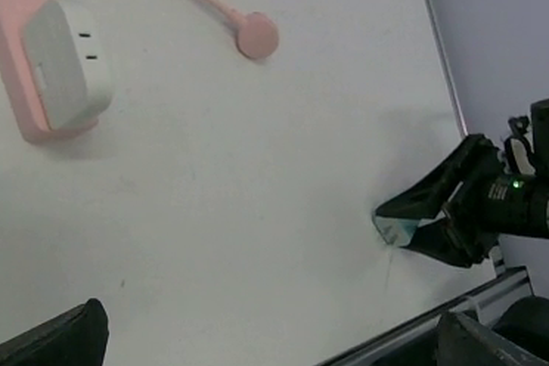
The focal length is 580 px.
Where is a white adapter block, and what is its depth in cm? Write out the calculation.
Location: (67, 56)
Edges: (49, 0), (87, 123)
Apparent span = sqrt((87 - 49)^2 + (123 - 0)^2) = 129 px
Physical span ≈ 6.9 cm
Depth = focal length * physical span / apparent span = 580 * 6.9 / 129 = 31.0 cm
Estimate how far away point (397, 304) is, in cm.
62.0
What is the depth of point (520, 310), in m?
0.555
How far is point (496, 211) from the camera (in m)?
0.511
